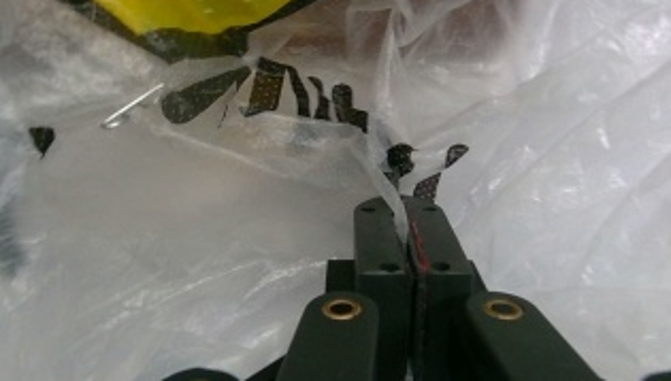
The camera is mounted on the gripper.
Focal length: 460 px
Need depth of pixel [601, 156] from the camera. Roughly 171 mm.
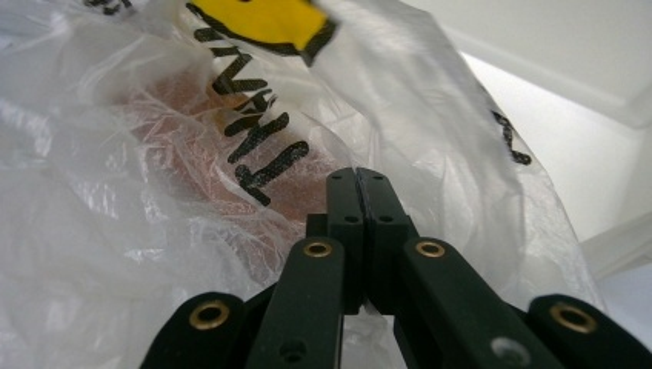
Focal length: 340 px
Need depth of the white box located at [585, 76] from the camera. Roughly 244 mm.
